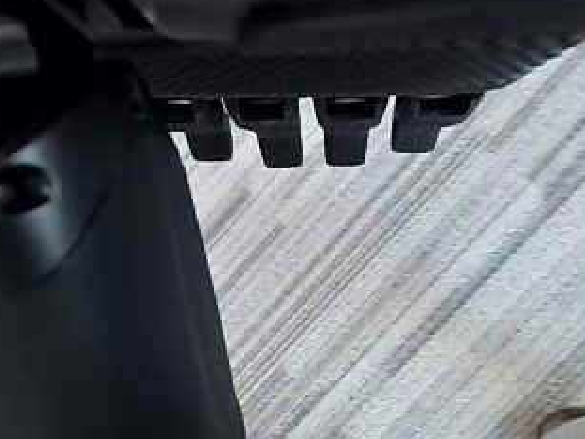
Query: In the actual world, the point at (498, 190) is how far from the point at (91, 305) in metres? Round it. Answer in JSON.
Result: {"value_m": 0.59}
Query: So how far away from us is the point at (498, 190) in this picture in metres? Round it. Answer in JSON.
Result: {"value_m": 0.60}
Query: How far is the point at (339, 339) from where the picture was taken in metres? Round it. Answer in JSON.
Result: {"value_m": 0.61}
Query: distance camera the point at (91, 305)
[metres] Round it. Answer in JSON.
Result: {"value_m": 0.05}
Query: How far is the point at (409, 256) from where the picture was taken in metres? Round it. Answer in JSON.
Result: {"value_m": 0.61}
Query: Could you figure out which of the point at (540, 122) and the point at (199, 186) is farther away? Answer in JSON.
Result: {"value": "point at (199, 186)"}
